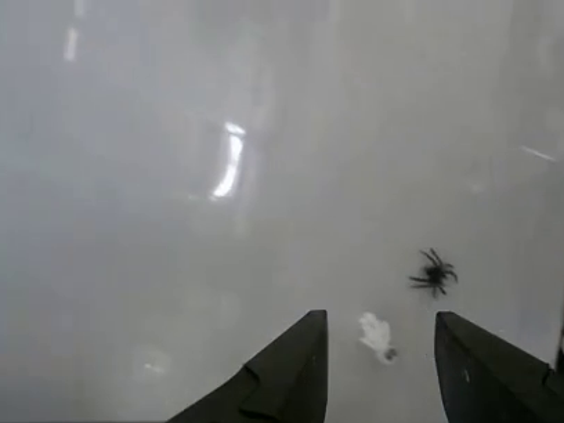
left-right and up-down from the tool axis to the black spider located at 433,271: 2.0 inches right and 2.3 inches down
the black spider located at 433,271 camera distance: 11.8 inches
